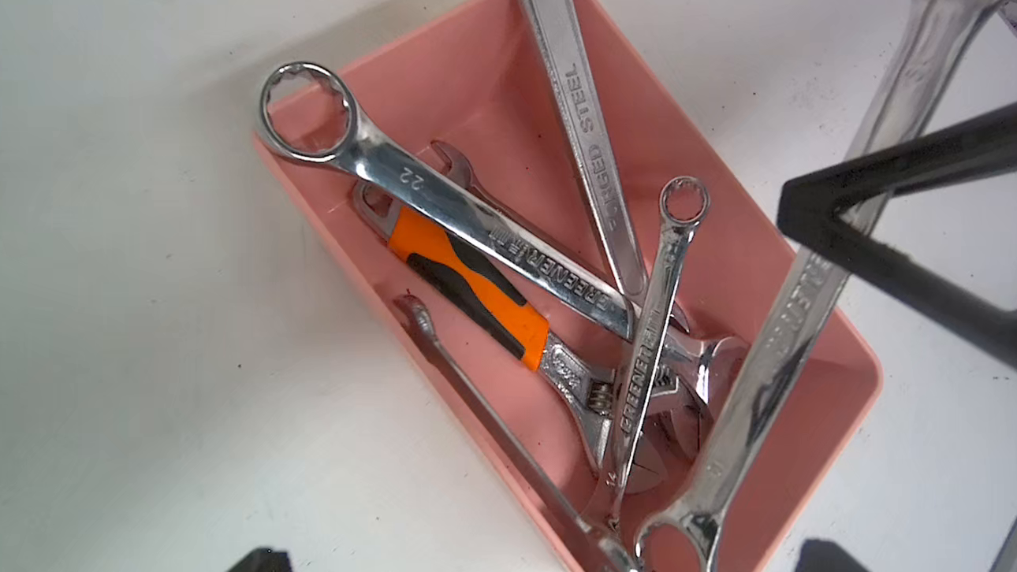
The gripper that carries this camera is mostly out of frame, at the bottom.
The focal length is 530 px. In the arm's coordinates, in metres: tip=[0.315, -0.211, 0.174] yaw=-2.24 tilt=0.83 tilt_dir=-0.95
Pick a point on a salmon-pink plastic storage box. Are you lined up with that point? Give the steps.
Salmon-pink plastic storage box: at (758, 558)
Where the gripper would land if lowered vertically: (448, 502)
Offset right in the picture ≈ 0.105 m
Offset up in the picture ≈ -0.015 m
Picture right, in the arm's axes = (cos(yaw), sin(yaw)) = (cos(-2.24), sin(-2.24)) = (-0.620, -0.784)
Picture up, in the arm's axes = (-sin(yaw), cos(yaw)) = (0.784, -0.620)
Move = offset right × picture right + offset up × picture up = 0.105 × (-0.620, -0.784) + (-0.015) × (0.784, -0.620) = (-0.077, -0.073) m
Target = tip + move = (0.315, -0.211) + (-0.077, -0.073) = (0.238, -0.284) m
Distance to move = √((-0.077)² + (-0.073)²) = 0.106 m
Lined up (within 0.02 m)? 0.106 ≥ 0.02, so no
